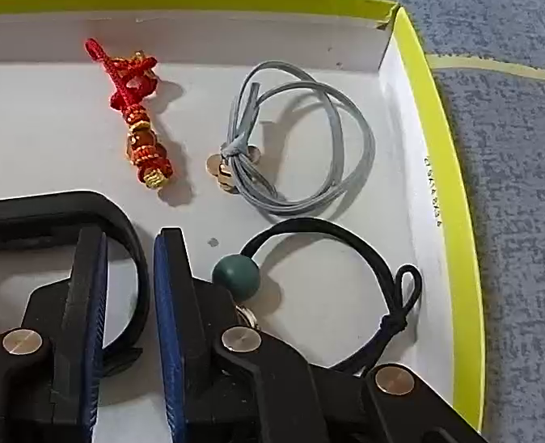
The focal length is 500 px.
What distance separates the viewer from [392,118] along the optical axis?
0.569 feet

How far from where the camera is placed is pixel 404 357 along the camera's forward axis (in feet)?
0.449

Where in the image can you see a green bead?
(239, 277)

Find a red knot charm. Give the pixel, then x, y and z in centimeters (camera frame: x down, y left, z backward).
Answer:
(142, 111), at (-3.4, 4.0, -14.9)

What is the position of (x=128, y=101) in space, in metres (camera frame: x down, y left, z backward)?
(-0.039, 0.046, -0.152)

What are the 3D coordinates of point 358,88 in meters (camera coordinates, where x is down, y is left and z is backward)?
(-0.047, -0.033, -0.180)

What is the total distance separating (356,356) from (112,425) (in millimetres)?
67

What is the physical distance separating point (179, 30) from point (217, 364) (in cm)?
12.7

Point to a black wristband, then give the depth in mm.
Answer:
[33, 238], 131 mm

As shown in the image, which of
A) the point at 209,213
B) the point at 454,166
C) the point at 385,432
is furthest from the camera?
the point at 209,213

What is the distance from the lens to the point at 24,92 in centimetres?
16.6

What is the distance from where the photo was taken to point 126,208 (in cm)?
15.0

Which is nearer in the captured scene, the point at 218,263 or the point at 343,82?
the point at 218,263

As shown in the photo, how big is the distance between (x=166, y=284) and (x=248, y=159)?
6.3cm

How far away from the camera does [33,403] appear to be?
0.067 m

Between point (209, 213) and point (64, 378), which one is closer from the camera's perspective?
point (64, 378)

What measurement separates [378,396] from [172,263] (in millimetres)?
50

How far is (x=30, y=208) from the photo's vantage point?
127 millimetres

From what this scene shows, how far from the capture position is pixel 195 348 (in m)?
0.080

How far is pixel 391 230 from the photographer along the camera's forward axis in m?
0.155
